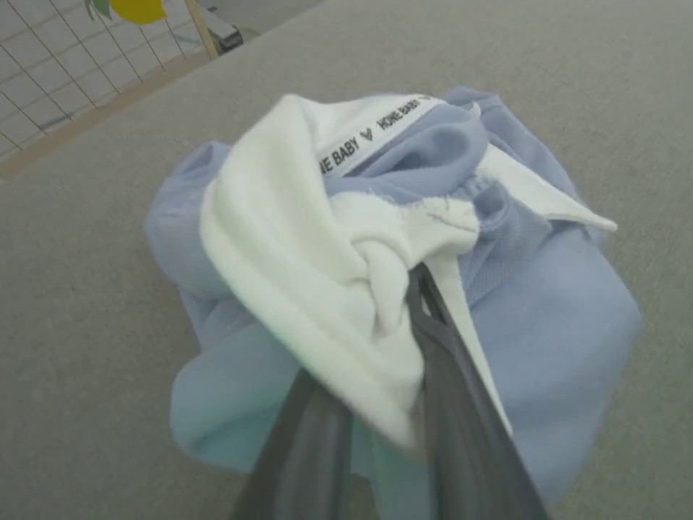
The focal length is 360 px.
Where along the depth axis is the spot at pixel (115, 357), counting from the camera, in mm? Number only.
186

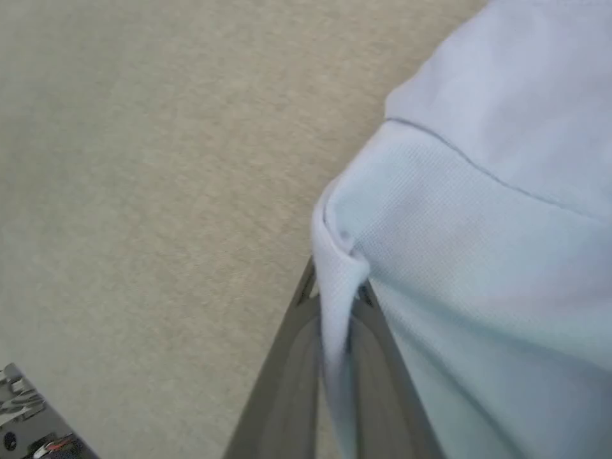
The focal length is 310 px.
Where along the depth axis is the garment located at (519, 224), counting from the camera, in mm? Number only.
98

